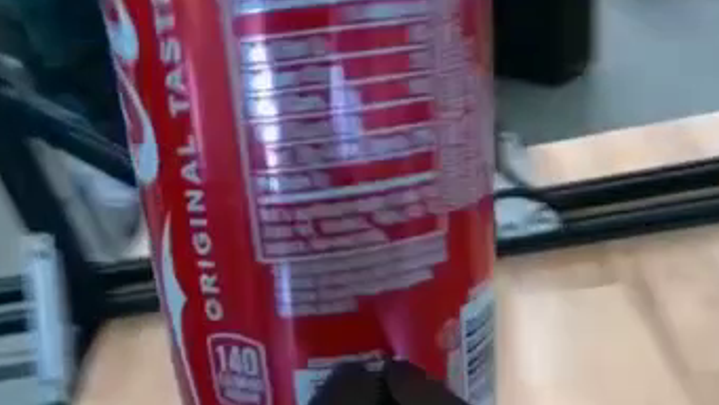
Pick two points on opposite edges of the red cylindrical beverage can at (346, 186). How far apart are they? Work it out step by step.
True span ≈ 6.0 cm
Endpoints: (145, 192), (490, 182)
Apparent span = √((490 − 145)² + (192 − 182)²) = 345 px
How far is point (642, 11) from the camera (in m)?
3.144
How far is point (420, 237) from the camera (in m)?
0.113
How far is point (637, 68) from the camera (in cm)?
270.9
